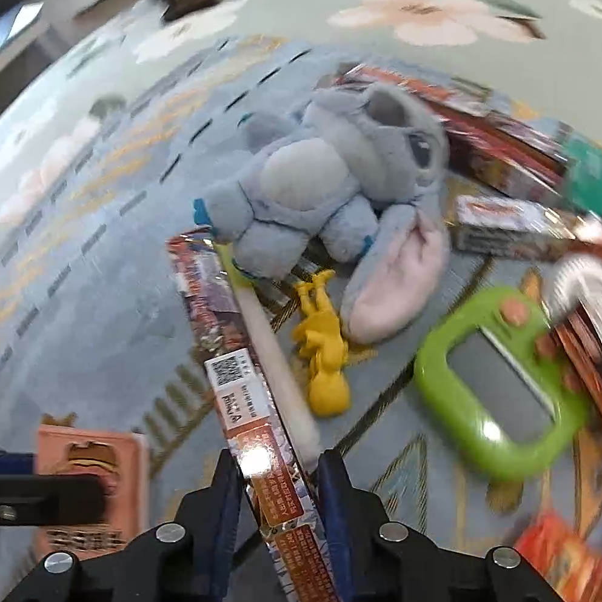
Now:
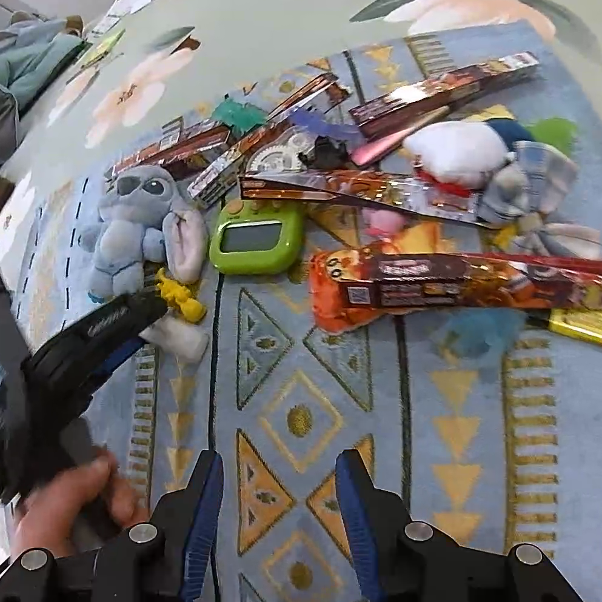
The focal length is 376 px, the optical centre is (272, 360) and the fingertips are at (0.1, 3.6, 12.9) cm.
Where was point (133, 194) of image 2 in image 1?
[385, 130]
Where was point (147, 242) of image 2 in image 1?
[345, 218]
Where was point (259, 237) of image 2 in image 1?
[509, 401]
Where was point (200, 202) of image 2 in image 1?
[462, 236]
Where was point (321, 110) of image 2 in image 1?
out of view
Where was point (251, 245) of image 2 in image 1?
[489, 397]
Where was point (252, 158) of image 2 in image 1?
[574, 257]
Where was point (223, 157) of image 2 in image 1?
[540, 212]
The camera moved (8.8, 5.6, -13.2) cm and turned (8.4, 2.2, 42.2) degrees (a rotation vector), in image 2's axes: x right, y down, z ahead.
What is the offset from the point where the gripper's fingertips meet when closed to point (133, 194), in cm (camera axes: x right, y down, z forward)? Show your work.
In image 1: (385, 130)
Lens distortion: too large to triangulate
Depth by eye ≈ 27.7 cm
Right of the camera ≈ -11.6 cm
Down from the camera ≈ -13.9 cm
Offset = (right, down, depth) − fingertips = (-11.6, -13.9, 27.7) − (0.1, 3.6, 12.9) = (-11.7, -17.5, 14.8) cm
Would closing now pinch that exact spot? no
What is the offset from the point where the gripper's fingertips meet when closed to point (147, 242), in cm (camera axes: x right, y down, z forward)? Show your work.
In image 1: (345, 218)
Lens distortion: too large to triangulate
Depth by eye ≈ 28.8 cm
Right of the camera ≈ -10.3 cm
Down from the camera ≈ -9.8 cm
Offset = (right, down, depth) − fingertips = (-10.3, -9.8, 28.8) − (0.1, 3.6, 12.9) = (-10.4, -13.4, 15.9) cm
Would closing now pinch that exact spot? no
